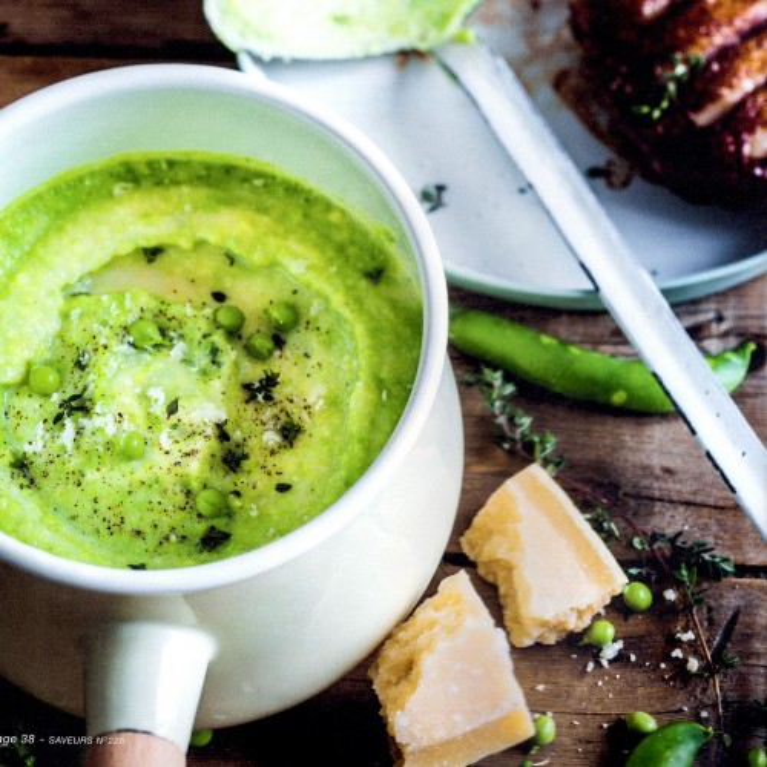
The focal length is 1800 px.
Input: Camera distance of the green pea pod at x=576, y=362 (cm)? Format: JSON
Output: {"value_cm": 57.7}
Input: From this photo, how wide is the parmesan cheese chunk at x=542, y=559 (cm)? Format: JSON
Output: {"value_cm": 3.5}
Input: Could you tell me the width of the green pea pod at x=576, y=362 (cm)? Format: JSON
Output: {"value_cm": 1.6}
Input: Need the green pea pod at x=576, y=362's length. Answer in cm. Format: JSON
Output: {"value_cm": 9.2}
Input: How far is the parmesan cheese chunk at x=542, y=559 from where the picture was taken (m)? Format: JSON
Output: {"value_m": 0.553}
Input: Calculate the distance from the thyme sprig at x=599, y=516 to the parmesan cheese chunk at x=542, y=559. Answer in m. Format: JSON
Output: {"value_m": 0.027}
